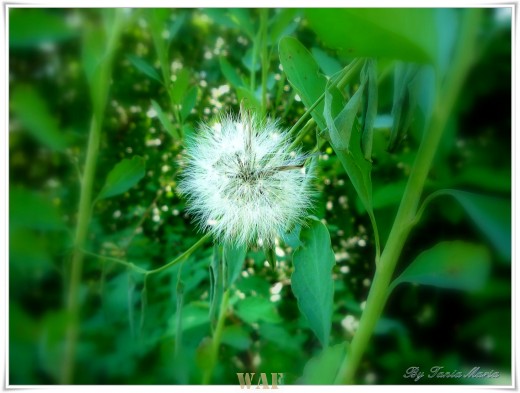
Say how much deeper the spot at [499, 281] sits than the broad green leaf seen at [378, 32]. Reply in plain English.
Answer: Taking the broad green leaf seen at [378, 32] as the reference, the spot at [499, 281] is farther away by 58 millimetres.
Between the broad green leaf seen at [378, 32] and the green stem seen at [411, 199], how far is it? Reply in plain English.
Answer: The distance of the green stem seen at [411, 199] from the broad green leaf seen at [378, 32] is about 54 millimetres.
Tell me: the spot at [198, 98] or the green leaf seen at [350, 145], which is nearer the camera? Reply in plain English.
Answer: Of the two, the spot at [198, 98] and the green leaf seen at [350, 145], the one nearest the camera is the green leaf seen at [350, 145].
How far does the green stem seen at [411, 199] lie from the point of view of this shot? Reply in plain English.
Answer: The distance between the lens and the green stem seen at [411, 199] is 234 millimetres.
